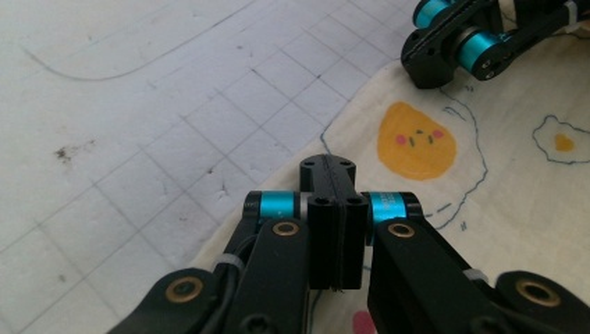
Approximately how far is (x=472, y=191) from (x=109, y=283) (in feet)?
0.460

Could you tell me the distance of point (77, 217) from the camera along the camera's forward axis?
10.1 centimetres

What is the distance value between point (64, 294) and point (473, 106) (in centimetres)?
18.1

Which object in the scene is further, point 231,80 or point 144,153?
point 231,80

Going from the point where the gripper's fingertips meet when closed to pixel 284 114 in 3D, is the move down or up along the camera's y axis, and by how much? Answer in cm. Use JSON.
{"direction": "up", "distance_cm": 3.0}

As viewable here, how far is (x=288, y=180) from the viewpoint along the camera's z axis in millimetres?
118

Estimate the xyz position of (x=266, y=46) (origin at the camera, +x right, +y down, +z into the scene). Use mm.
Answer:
(-14, -59, 148)

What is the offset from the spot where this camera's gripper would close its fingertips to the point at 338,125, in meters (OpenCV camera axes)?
(0.010, -0.026, 0.020)

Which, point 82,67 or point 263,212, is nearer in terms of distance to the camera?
point 263,212

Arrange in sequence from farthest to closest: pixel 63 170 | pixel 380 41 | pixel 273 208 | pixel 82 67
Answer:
pixel 380 41, pixel 82 67, pixel 63 170, pixel 273 208

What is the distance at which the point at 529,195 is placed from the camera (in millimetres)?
131

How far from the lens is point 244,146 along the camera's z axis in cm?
12.2

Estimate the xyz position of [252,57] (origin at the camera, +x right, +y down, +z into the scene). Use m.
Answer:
(-0.020, -0.052, 0.143)

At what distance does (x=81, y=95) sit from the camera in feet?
0.398

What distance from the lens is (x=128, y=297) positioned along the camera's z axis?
93mm

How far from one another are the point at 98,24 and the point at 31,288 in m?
0.114

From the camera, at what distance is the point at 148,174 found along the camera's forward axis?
11.1cm

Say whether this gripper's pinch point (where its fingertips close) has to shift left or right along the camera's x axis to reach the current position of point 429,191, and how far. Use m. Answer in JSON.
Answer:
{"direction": "right", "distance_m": 0.045}

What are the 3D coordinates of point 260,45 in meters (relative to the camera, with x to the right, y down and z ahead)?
(-0.017, -0.060, 0.148)

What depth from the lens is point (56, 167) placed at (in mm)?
107

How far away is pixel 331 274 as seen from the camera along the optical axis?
7.8 cm

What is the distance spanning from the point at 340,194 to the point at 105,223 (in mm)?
80

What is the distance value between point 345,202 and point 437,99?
10.2cm

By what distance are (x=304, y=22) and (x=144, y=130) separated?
98mm

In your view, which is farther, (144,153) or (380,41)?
(380,41)

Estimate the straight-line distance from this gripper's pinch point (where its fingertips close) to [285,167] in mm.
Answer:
17

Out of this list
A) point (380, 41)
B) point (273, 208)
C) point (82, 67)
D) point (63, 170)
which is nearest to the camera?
point (273, 208)
